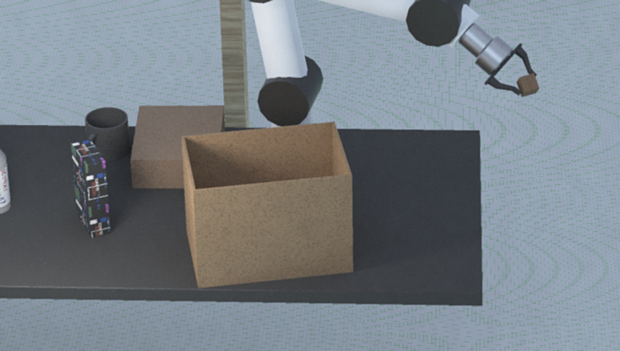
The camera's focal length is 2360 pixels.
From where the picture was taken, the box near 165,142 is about 4.8 m away.
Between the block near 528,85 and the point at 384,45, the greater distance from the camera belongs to the point at 384,45.
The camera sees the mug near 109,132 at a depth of 4.9 m.
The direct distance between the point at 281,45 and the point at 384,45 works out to 2.1 m.
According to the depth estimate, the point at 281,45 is 4.7 m from the camera.
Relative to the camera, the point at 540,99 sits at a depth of 6.5 m.
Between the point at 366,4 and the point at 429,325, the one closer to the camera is the point at 366,4.
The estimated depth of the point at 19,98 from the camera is 6.5 m.
